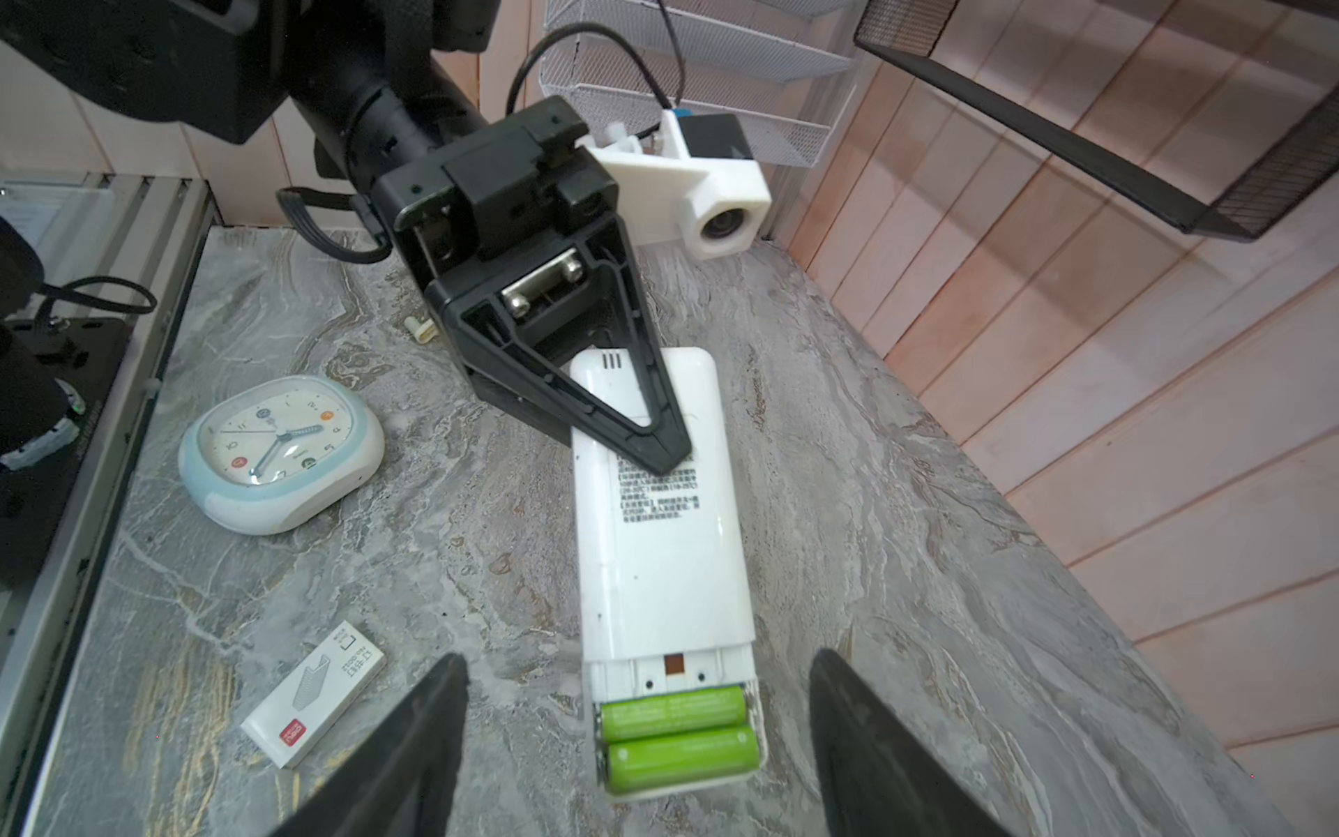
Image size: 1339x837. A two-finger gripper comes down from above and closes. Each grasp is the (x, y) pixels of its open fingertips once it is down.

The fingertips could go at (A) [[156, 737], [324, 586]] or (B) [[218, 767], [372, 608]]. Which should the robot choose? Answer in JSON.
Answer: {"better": "B", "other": "misses"}

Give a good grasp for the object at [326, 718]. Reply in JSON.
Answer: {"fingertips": [[286, 662], [358, 727]]}

